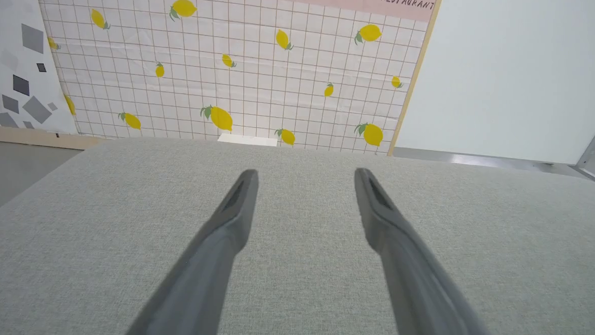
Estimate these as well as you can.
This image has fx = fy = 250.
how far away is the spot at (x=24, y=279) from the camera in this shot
0.198 m
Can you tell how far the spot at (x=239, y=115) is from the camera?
0.935 m
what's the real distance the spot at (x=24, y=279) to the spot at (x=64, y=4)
0.949 m
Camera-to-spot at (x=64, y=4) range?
0.720 m
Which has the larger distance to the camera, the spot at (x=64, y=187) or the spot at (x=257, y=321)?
the spot at (x=64, y=187)
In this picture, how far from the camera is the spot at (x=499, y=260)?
0.269 m
